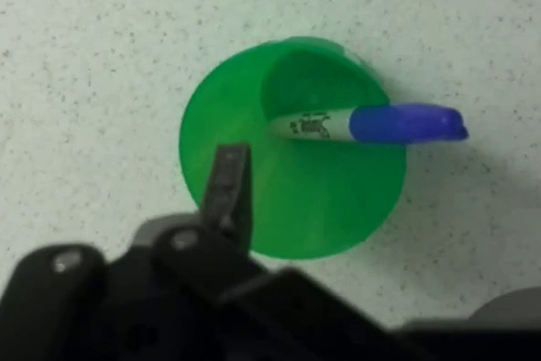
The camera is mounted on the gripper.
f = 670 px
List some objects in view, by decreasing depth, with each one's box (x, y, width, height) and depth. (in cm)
- green plastic cup: [179, 37, 227, 222]; 25.4 cm
- blue marker: [270, 104, 199, 40]; 19.5 cm

